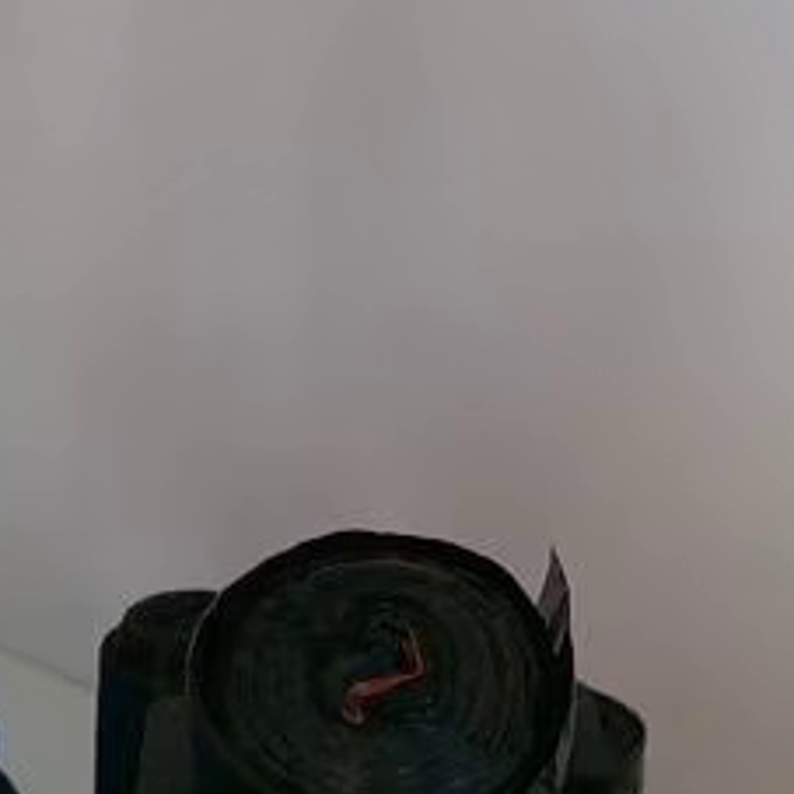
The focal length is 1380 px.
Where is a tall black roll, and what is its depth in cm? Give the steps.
Location: (379, 680)
Edge pixels: (201, 792), (560, 766)
Span in the image = √((560 - 201)² + (792 - 766)²) = 360 px
Actual span ≈ 3.6 cm
Depth = focal length · actual span / span in the image = 1380 · 3.6 / 360 = 13.8 cm
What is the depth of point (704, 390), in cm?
43.4
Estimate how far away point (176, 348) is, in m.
0.536
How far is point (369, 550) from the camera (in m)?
0.152
